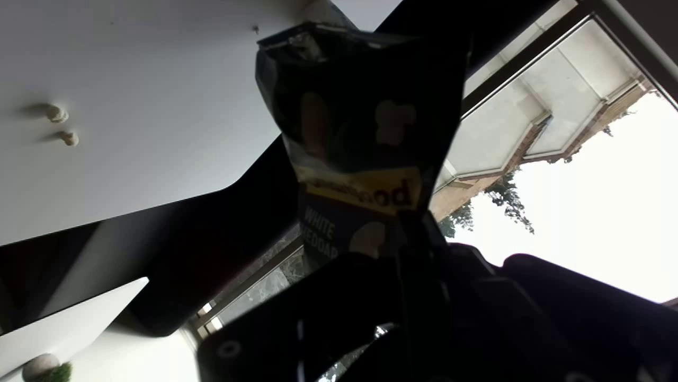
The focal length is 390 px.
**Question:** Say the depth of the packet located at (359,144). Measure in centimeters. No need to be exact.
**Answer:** The depth is 14 cm.

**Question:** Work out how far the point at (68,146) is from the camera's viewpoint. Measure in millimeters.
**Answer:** It's about 478 mm away.

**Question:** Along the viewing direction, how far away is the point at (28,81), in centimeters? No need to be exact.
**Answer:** 36 cm.

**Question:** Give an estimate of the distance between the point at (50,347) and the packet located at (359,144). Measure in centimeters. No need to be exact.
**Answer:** Roughly 149 cm in a straight line.

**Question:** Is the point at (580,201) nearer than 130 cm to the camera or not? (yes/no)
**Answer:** no

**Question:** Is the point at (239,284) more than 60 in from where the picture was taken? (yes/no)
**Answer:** yes

